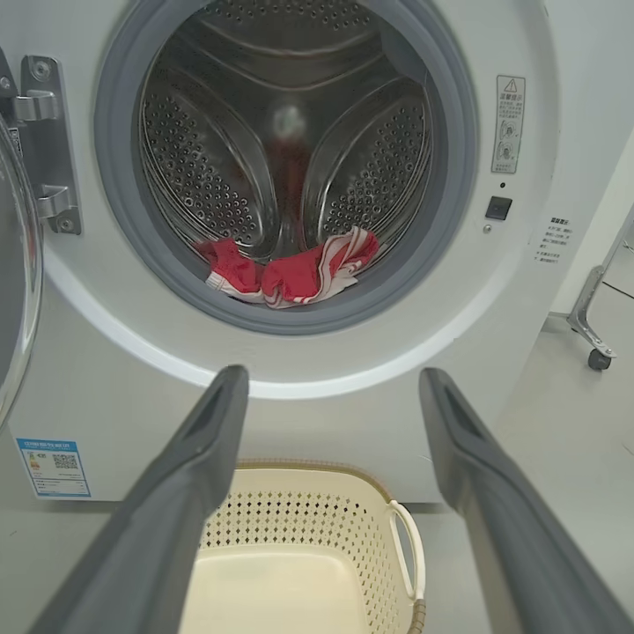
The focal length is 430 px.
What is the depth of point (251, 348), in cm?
46.1
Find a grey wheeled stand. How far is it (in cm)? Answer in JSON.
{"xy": [600, 355], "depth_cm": 110.6}
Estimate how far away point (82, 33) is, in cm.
29.8
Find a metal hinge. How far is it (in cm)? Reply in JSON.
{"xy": [41, 133], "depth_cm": 32.6}
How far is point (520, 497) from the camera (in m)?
0.067
